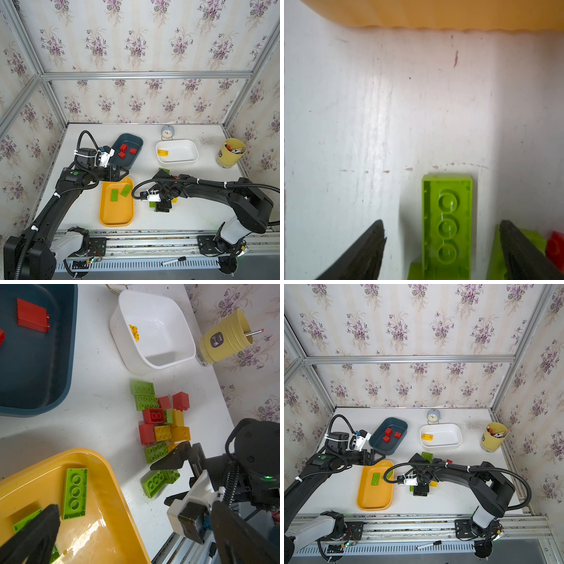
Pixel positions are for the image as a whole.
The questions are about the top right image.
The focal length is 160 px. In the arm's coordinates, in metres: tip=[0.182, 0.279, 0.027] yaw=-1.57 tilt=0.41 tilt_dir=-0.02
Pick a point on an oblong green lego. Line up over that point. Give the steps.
Oblong green lego: pixel (447, 218)
Going straight down, the gripper lands at: (438, 219)
Error right in the picture ≈ 0.006 m
Error up in the picture ≈ 0.002 m
Picture right, in the arm's axes = (cos(yaw), sin(yaw)) = (cos(-1.57), sin(-1.57)) = (0.001, -1.000)
Picture up, in the arm's axes = (-sin(yaw), cos(yaw)) = (1.000, 0.001)
Move = error right × picture right + error up × picture up = 0.006 × (0.001, -1.000) + 0.002 × (1.000, 0.001) = (0.002, -0.006) m
Goal = tip + move = (0.182, 0.279) + (0.002, -0.006) = (0.184, 0.273) m
Distance to move = √(0.002² + (-0.006)²) = 0.006 m
Lined up to begin with (within 0.02 m)? 0.006 < 0.02, so yes
